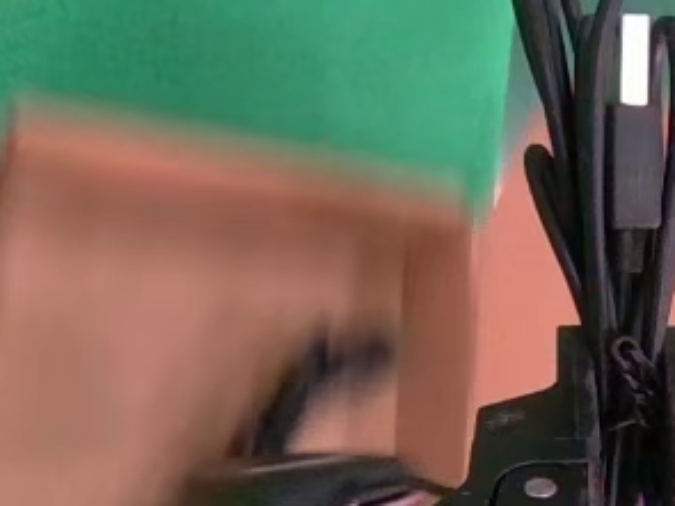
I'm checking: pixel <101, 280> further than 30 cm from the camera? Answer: yes
